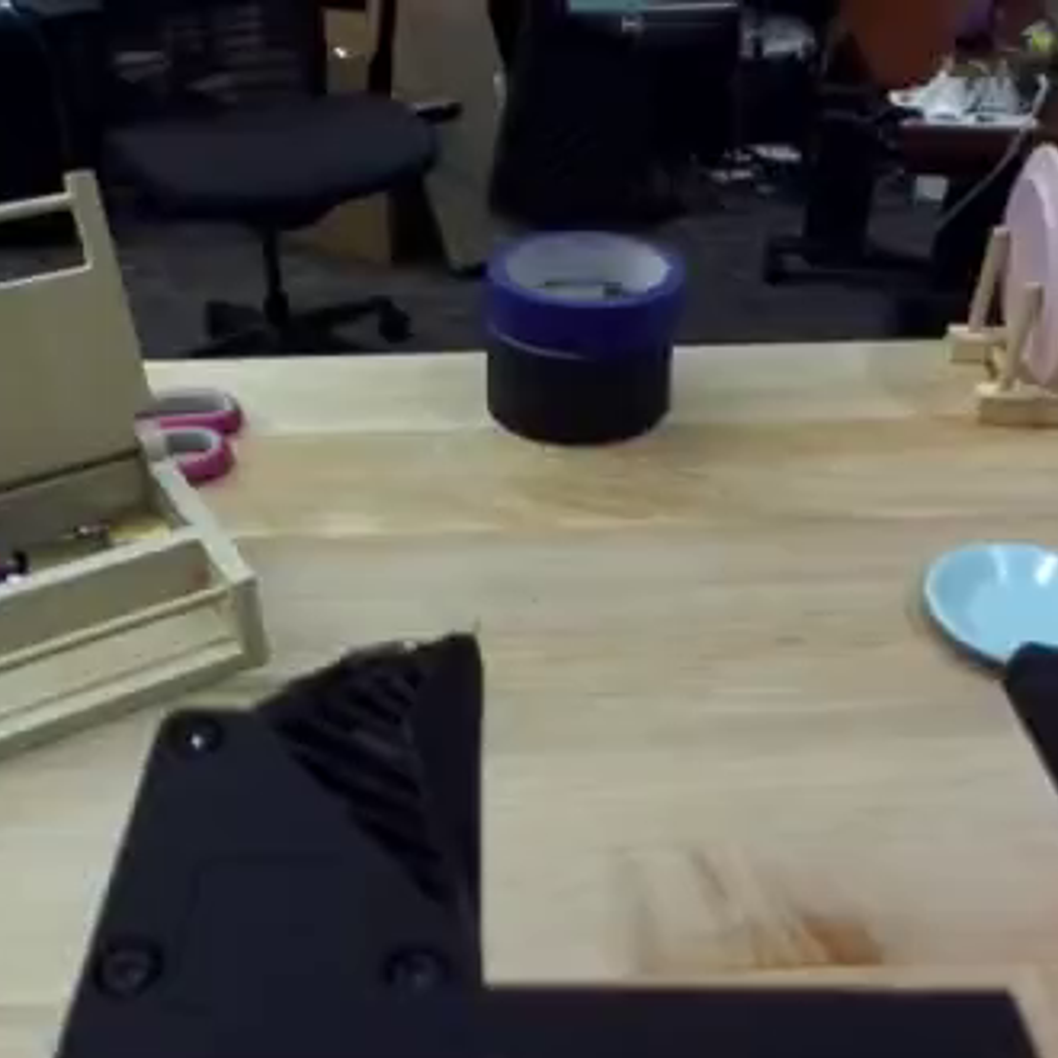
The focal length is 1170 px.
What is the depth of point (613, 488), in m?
0.547
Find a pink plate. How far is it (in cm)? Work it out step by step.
Position in the image: (1046, 258)
Edges: (1039, 379), (1049, 145)
Apparent size = √((1049 - 1039)² + (379 - 145)²) = 234 px
Physical size ≈ 10.9 cm
Depth = focal length · physical size / apparent size = 1170 · 10.9 / 234 = 54.5 cm
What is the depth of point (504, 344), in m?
0.564
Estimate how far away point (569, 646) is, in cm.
45.6
